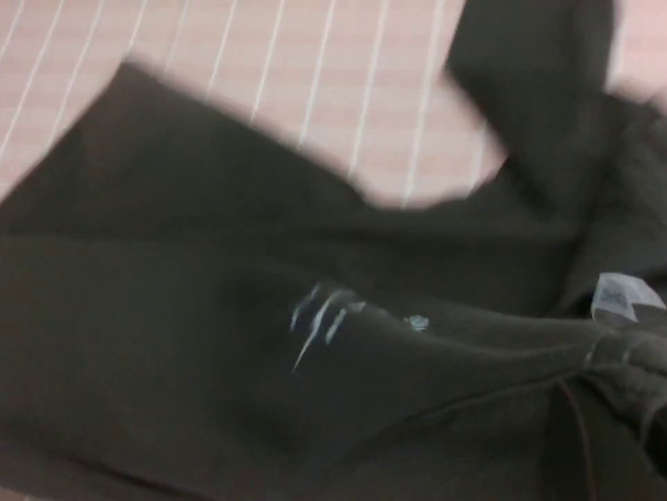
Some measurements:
depth order point column 39, row 33 vs point column 280, row 188 - farther = point column 39, row 33
distance between point column 525, row 291 and point column 39, row 33 (centimetres) = 54.4
depth to point column 501, row 47 (centimetres) = 49.9
point column 171, row 87 distance to camera (centimetres) = 57.1
estimated depth of point column 460, row 276 (centimetres) = 42.1
point column 394, row 45 distance from lens (centimetres) = 53.4
distance camera to point column 525, row 291 (centimetres) = 40.4
